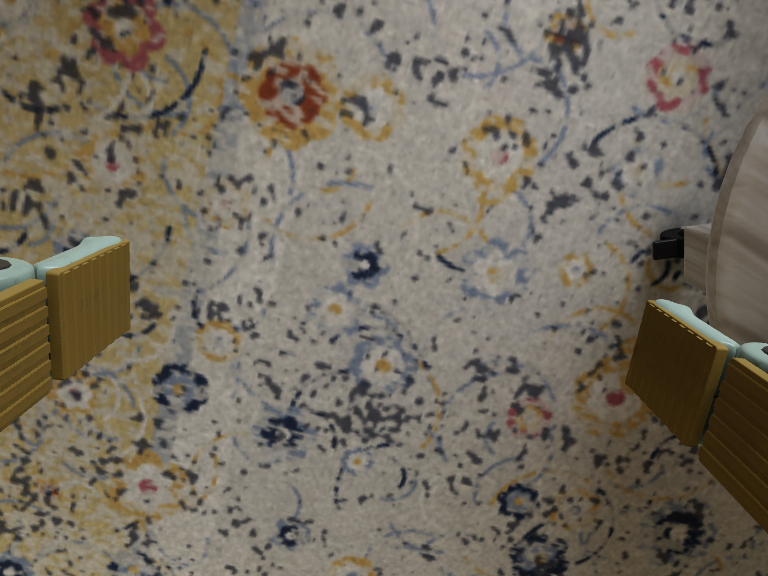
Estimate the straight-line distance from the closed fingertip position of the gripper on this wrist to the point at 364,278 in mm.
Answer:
517

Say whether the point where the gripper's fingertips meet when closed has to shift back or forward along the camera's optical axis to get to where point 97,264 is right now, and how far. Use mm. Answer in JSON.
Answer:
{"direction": "back", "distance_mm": 28}

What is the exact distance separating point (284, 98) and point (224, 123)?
0.076m

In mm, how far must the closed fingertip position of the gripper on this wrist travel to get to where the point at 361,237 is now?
506

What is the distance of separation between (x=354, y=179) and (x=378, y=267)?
112mm

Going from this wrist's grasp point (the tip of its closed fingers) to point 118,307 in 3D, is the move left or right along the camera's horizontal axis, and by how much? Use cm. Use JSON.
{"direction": "left", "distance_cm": 8.8}

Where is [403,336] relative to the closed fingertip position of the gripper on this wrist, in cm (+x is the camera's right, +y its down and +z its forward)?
(2.4, 5.4, 53.9)

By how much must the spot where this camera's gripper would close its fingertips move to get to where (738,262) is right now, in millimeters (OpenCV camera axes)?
(328, -32, 331)

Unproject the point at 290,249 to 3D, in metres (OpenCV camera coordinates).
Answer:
(-0.115, -0.047, 0.704)

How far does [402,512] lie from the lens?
81.8 centimetres

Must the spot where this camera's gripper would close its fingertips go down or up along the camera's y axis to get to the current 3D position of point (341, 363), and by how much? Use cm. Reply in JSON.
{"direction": "down", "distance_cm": 9.0}

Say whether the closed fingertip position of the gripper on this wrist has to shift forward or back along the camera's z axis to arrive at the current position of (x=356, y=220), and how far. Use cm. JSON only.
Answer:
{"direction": "forward", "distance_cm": 49.4}

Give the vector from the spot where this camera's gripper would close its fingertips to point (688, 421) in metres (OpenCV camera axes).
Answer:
(0.088, 0.030, -0.033)

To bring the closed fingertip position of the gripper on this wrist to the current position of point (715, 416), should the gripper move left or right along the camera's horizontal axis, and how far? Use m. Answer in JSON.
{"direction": "right", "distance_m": 0.089}

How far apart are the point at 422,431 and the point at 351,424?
97 mm

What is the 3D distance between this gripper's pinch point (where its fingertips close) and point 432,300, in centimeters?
52.8

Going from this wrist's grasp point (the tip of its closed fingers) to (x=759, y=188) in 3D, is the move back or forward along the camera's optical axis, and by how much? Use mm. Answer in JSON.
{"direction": "forward", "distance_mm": 311}

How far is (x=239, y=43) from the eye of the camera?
2.085 ft

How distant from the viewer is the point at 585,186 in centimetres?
68.2

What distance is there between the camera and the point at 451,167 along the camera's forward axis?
26.60 inches
